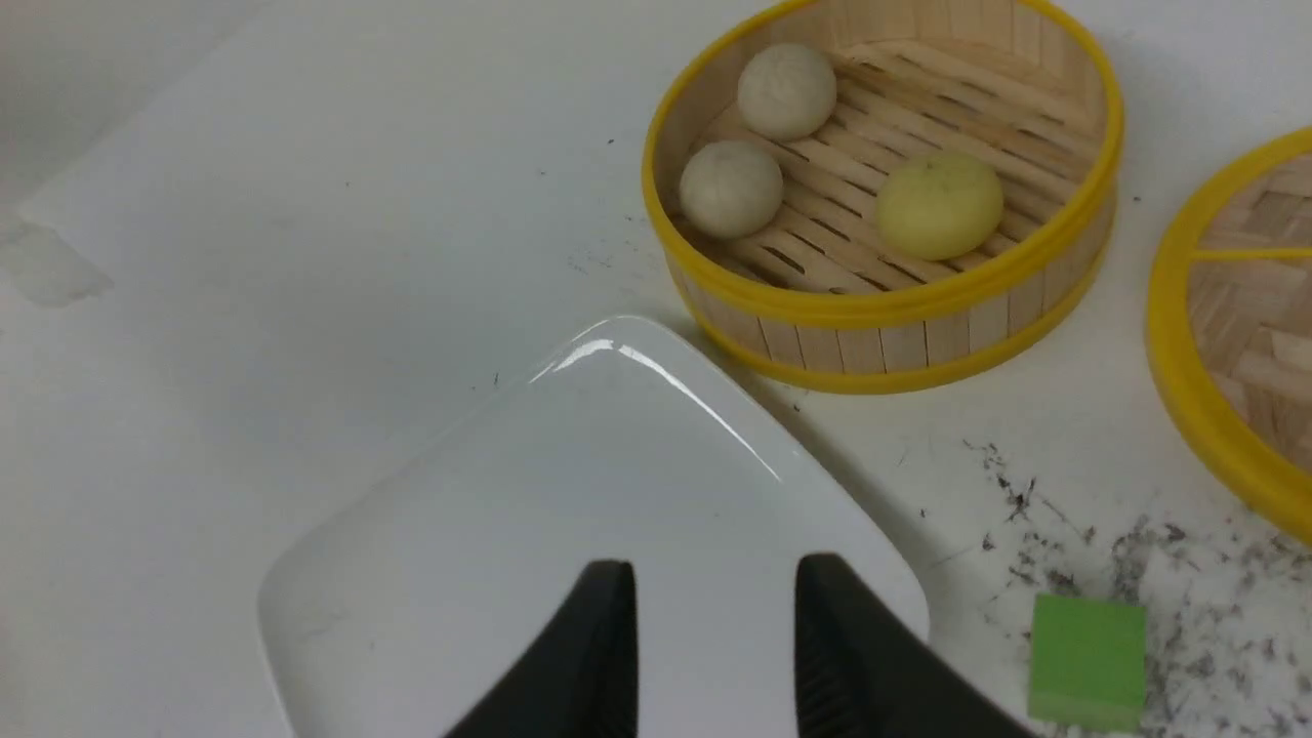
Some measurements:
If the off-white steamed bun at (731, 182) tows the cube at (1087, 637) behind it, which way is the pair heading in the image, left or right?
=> left
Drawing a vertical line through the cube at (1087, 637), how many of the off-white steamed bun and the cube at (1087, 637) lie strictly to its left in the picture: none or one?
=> one
